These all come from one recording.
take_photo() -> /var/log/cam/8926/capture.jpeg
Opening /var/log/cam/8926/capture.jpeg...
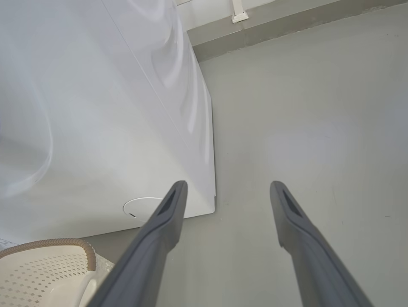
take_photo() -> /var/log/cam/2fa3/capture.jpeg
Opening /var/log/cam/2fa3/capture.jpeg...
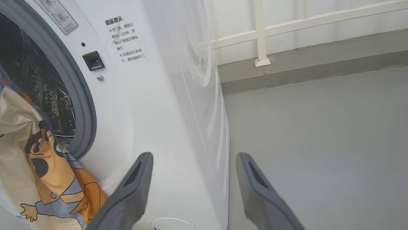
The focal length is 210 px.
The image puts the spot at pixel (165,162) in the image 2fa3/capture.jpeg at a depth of 30.8 centimeters.
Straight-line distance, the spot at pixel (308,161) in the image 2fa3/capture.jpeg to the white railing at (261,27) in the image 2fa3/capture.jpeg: 59.0 centimeters.
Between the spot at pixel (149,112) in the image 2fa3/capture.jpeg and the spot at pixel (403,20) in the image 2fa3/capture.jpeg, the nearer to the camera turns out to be the spot at pixel (149,112) in the image 2fa3/capture.jpeg.
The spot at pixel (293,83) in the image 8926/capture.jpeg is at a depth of 59.0 centimeters.
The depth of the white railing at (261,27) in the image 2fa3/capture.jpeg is 90.7 centimeters.
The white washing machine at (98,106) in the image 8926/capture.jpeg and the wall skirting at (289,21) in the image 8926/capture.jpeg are 80.5 centimeters apart.
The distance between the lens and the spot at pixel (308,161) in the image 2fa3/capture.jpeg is 59.1 centimeters.
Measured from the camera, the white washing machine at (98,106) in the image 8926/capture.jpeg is 21.7 centimeters away.
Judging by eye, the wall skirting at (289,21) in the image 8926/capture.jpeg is 73.5 centimeters from the camera.
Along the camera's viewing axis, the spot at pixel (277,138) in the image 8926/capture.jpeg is 48.6 centimeters out.
